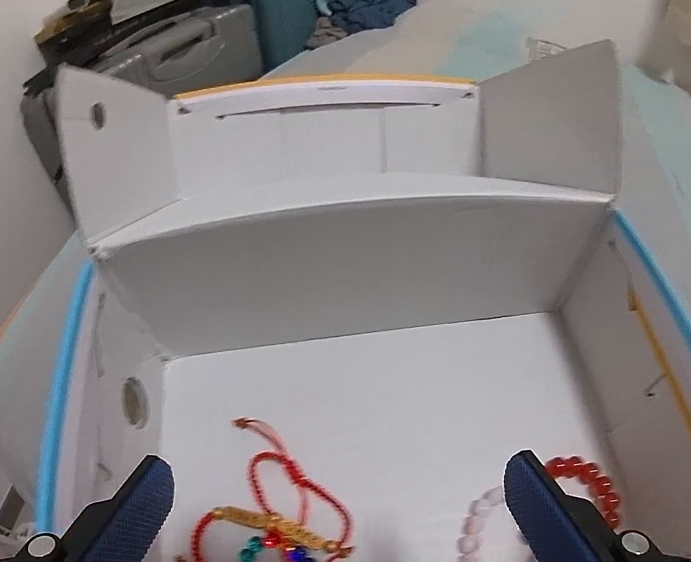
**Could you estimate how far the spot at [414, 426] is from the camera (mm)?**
About 260 millimeters from the camera.

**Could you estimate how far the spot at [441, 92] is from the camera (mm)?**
About 425 millimeters from the camera.

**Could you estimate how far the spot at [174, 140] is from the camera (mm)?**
About 403 millimeters from the camera.

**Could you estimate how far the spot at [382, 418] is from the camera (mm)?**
About 264 millimeters from the camera.

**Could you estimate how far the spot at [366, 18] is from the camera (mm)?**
About 910 millimeters from the camera.

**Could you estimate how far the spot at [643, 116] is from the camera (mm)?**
About 669 millimeters from the camera.

